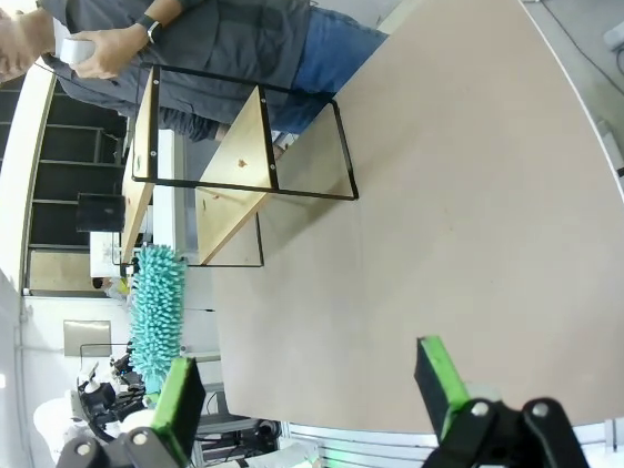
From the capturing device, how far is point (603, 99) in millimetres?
954

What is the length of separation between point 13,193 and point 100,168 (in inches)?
42.88

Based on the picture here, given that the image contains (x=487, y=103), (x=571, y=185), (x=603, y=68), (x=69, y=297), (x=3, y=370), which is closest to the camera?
(x=571, y=185)

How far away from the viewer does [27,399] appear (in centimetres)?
343.7

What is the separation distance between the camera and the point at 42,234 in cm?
385.8

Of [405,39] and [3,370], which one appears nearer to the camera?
[405,39]

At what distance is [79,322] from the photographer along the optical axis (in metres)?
3.925

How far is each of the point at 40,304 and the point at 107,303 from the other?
795 millimetres

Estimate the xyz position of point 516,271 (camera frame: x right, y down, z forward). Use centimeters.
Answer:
(22.9, 4.1, 41.2)

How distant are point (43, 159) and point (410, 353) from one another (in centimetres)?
479.9

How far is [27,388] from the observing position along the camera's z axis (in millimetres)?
3470

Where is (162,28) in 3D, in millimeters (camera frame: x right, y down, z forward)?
(-271, -383, 647)

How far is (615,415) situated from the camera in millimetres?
271

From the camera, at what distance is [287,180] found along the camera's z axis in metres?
0.877

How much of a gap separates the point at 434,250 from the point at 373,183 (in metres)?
0.182

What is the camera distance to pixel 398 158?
0.622 m

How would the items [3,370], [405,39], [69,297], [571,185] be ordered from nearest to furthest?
[571,185]
[405,39]
[3,370]
[69,297]

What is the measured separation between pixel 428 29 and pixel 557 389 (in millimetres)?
504

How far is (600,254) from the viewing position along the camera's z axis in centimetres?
31.3

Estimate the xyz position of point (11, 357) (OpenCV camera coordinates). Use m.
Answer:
(-3.141, 1.308, 3.285)

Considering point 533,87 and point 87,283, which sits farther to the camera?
point 87,283

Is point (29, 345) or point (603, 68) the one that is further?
point (29, 345)
